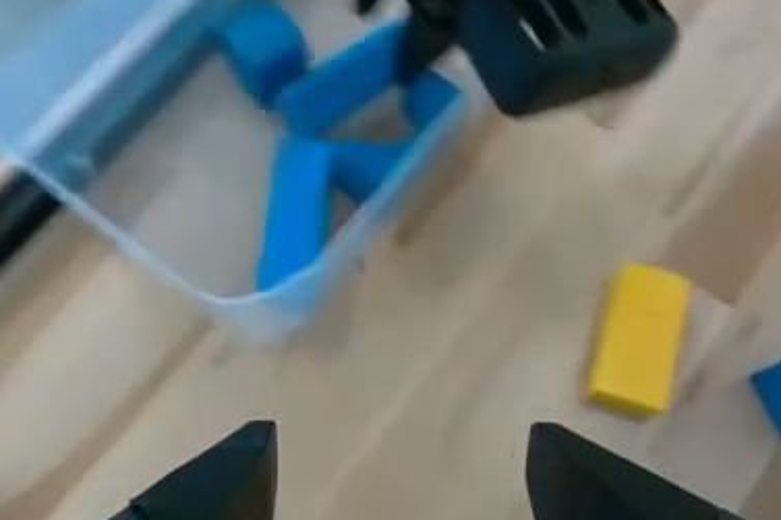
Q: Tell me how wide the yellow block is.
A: 3.4 centimeters
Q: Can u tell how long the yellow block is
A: 6.4 centimeters
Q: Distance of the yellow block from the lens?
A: 28.0 centimeters
